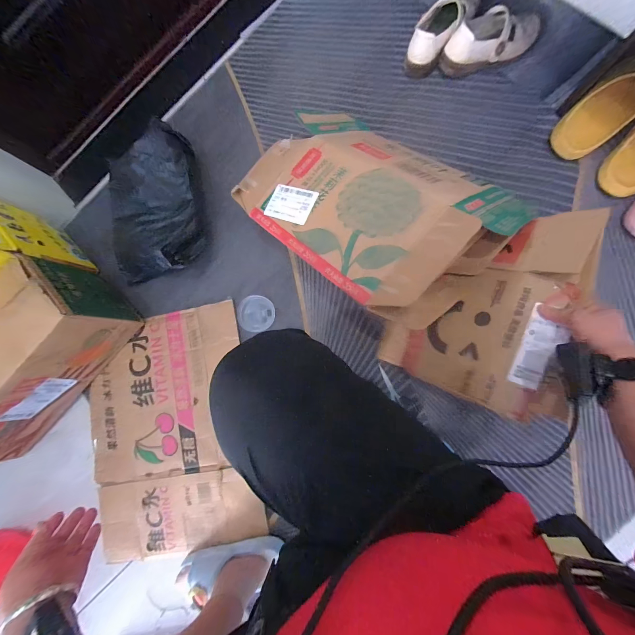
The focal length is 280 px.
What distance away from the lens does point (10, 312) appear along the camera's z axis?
1.879ft

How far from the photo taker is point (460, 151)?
0.647 meters

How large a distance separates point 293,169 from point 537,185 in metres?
0.537

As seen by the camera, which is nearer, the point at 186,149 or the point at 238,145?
the point at 186,149

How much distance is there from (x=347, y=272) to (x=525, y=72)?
679 millimetres

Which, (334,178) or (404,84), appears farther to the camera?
(404,84)

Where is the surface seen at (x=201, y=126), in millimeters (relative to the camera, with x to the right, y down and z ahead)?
(-305, -504, 740)

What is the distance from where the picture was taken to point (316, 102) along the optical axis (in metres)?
0.706

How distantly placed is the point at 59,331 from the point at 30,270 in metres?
0.129

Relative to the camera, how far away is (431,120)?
66.7cm

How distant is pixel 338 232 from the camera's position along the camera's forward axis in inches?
19.33

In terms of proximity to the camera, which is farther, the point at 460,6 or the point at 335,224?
the point at 460,6

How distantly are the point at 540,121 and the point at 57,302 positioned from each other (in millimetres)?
1079

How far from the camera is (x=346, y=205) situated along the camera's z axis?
1.640 ft

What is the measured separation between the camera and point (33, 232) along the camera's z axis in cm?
63.9

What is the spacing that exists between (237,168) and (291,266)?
340mm

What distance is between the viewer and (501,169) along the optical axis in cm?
63.3

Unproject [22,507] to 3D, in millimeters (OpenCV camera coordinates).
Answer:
(-1099, 706, 1049)

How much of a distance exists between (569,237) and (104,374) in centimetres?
99.5

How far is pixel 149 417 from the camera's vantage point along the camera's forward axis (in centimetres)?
67.8

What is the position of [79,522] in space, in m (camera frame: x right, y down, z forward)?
(-0.349, 0.300, 0.413)
